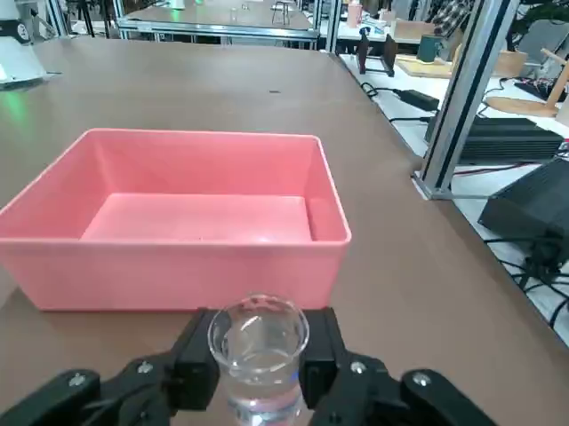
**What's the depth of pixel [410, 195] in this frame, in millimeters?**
Roughly 577 mm from the viewpoint.

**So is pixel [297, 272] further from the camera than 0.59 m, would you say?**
No

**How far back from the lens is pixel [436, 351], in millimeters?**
338 mm, roughly.

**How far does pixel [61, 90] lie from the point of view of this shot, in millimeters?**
Its depth is about 897 mm.

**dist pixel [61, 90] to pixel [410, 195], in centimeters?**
They're about 91.1 cm apart.

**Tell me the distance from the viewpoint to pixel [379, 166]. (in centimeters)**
It's about 65.5 cm away.

